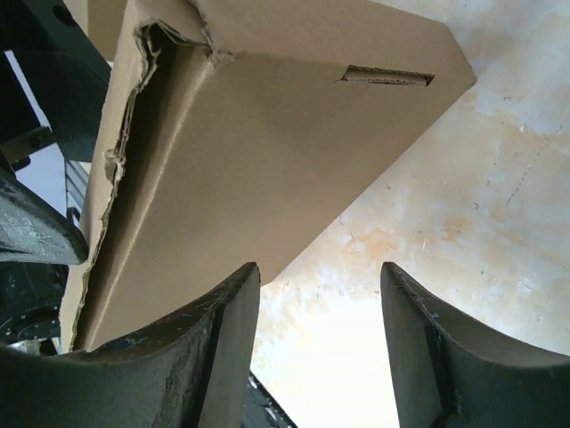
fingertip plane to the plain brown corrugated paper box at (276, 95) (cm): 0.8
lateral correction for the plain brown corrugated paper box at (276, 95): left
